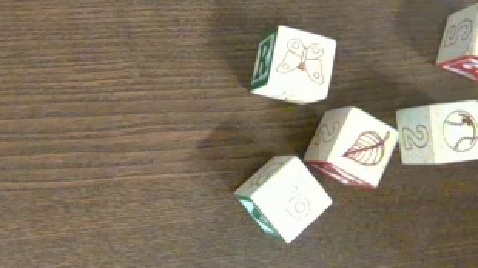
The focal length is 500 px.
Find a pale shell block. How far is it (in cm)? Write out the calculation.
Location: (353, 142)
Edge pixels: (316, 130), (386, 163)
Size in pixels = √((386 − 316)² + (163 − 130)²) = 77 px
Real size ≈ 3.8 cm
Distance = focal length × real size ÷ size in pixels = 500 × 3.8 ÷ 77 = 24.7 cm
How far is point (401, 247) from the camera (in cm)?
27.9
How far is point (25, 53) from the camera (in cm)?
25.0
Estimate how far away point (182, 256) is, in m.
0.26
